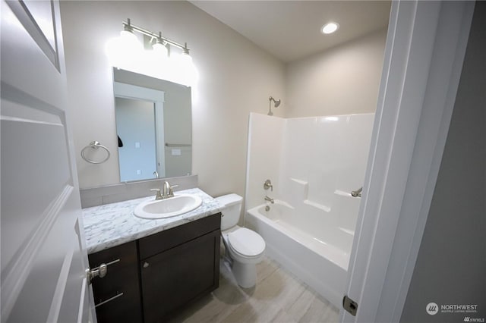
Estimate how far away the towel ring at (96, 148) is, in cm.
115.4
